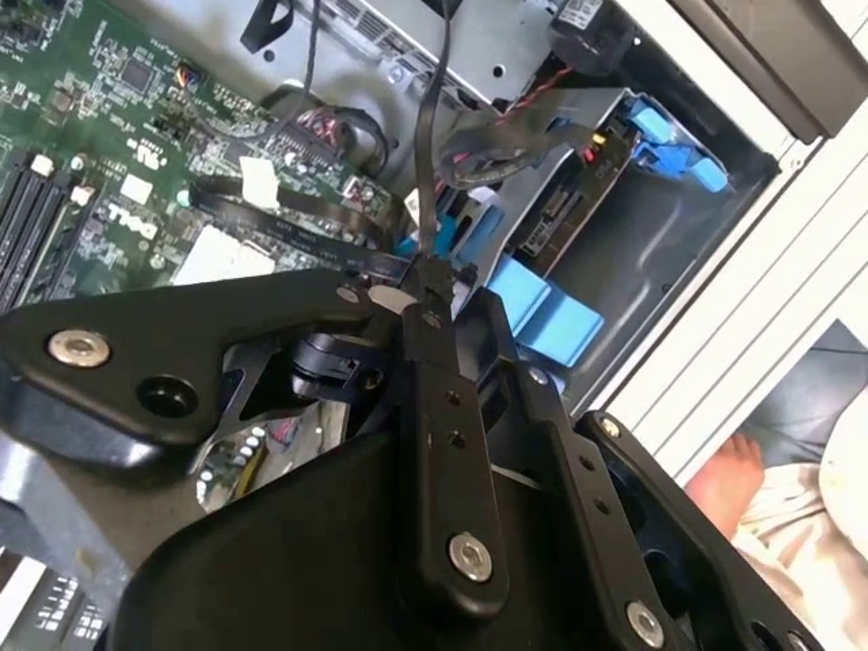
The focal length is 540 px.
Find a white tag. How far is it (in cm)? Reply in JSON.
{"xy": [261, 183], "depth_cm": 20.4}
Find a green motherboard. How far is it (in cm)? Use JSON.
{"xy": [103, 143], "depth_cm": 27.9}
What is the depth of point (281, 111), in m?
0.30
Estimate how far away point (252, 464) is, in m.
0.36
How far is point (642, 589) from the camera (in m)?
0.07
